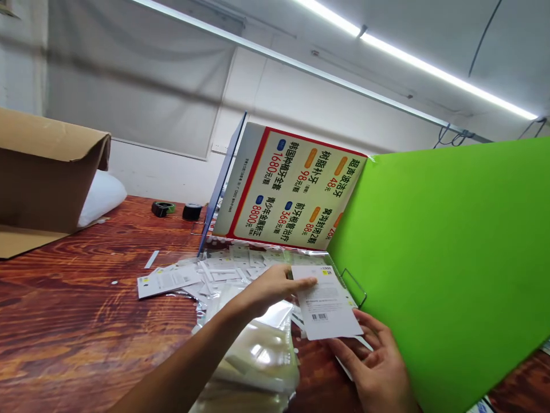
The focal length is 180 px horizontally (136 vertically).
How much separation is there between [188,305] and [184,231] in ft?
1.553

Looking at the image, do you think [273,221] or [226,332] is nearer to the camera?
[226,332]

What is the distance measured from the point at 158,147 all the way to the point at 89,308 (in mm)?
1796

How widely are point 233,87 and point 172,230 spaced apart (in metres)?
1.754

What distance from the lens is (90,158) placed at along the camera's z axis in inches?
21.99

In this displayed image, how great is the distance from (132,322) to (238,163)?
2.027 ft

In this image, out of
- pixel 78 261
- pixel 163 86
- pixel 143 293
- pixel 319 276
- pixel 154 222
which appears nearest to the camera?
pixel 319 276

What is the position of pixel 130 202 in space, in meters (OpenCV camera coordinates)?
(-0.844, -0.032, 1.057)

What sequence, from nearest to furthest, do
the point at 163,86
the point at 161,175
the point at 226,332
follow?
the point at 226,332, the point at 163,86, the point at 161,175

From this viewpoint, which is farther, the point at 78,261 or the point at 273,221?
the point at 273,221

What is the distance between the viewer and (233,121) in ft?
5.898

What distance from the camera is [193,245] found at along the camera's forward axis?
2.351 feet

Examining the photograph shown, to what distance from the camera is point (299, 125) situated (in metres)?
1.999

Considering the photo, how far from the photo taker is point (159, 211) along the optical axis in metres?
0.910

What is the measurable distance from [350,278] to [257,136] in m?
0.723

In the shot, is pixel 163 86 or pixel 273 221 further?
pixel 163 86

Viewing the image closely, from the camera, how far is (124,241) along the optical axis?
645 millimetres

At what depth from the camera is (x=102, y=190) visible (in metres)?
0.737

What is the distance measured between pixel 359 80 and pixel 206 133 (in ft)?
5.324

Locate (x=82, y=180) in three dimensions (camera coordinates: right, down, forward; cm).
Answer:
(-60.7, -11.0, 56.7)

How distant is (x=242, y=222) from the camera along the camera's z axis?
77.9 centimetres

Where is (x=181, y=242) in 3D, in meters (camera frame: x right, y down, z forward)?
(-0.370, 0.187, 0.720)

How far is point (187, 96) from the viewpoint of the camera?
1.552m
